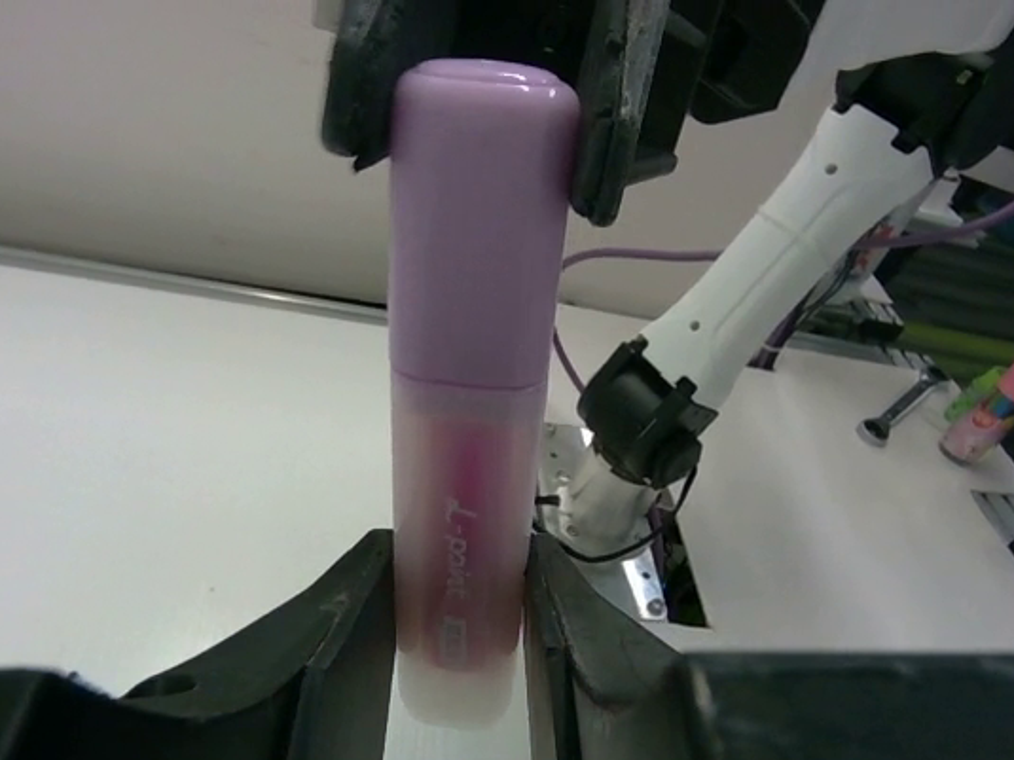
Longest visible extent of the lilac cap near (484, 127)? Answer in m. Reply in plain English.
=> Lengthwise, the lilac cap near (484, 127) comes in at around 0.040 m.
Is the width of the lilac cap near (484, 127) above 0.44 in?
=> yes
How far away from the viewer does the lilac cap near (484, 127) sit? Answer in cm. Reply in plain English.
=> The lilac cap near (484, 127) sits 8.5 cm from the camera.
